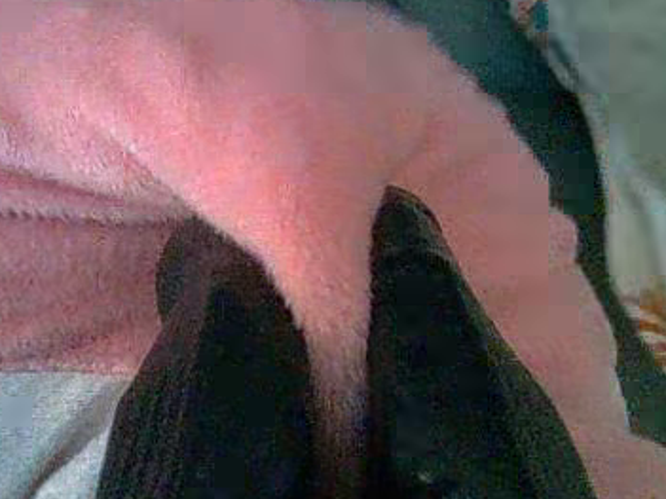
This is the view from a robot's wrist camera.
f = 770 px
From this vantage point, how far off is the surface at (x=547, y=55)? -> Roughly 299mm.
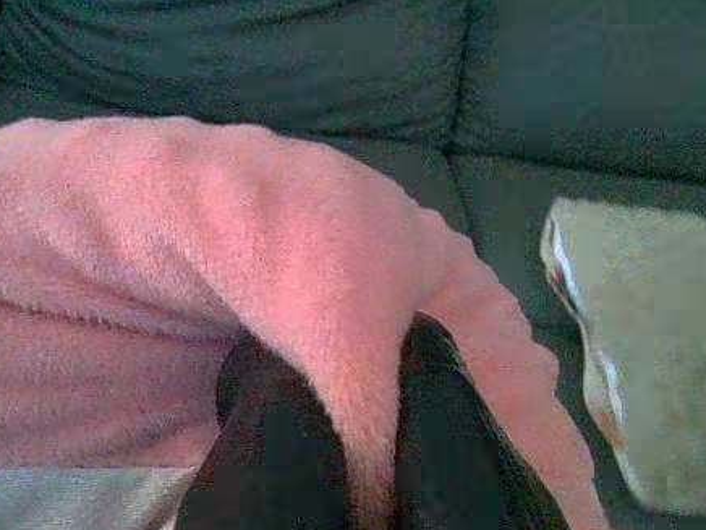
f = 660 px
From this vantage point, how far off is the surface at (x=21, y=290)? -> Roughly 91mm.
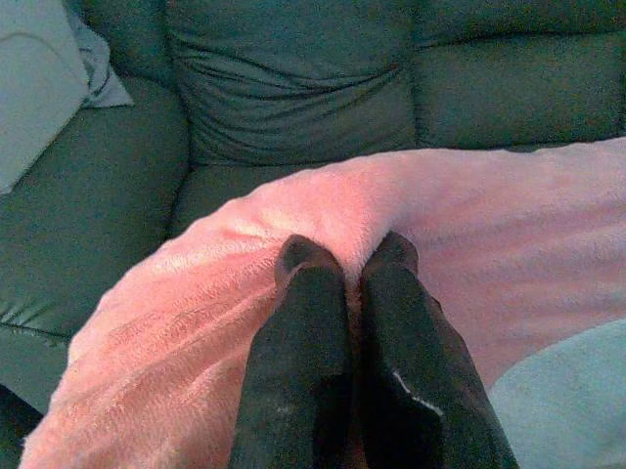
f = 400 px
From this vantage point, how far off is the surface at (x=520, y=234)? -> Roughly 116mm.
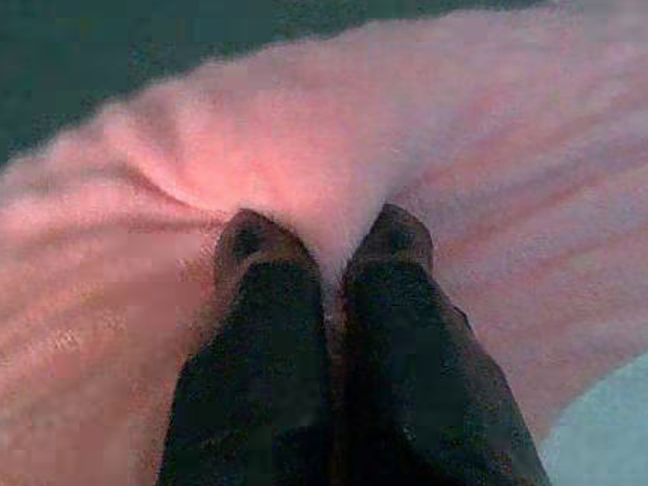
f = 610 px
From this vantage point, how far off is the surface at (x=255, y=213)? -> Roughly 96mm.
